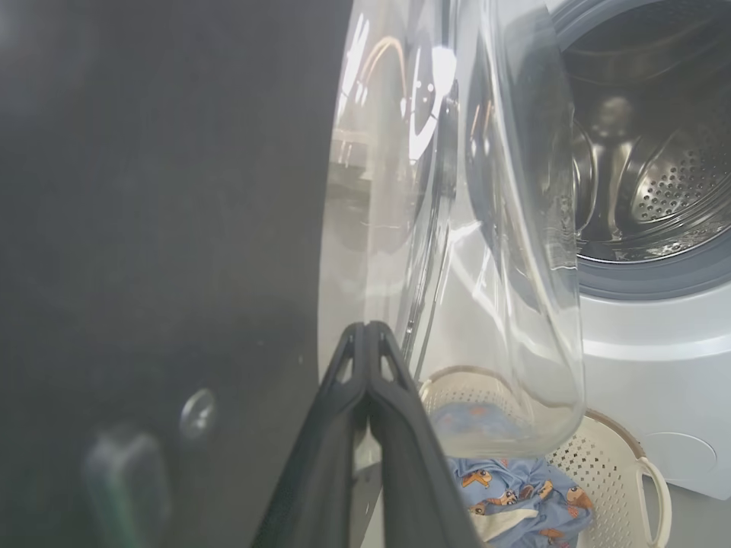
The surface at column 615, row 168 is more remote from the camera than the surface at column 526, row 529 by 16.1 centimeters.
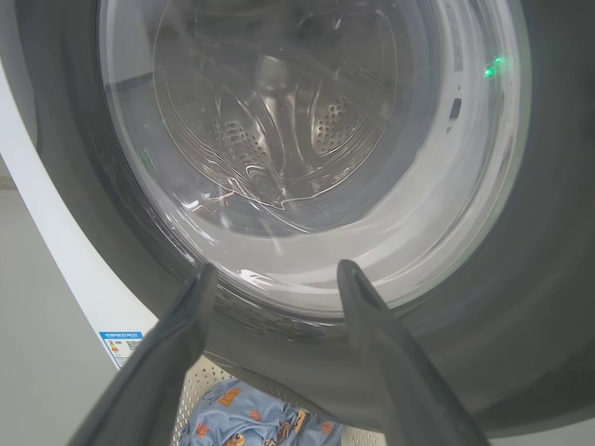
The surface at column 31, row 339 is more remote from the camera than the surface at column 66, row 233 by 21.5 centimeters.
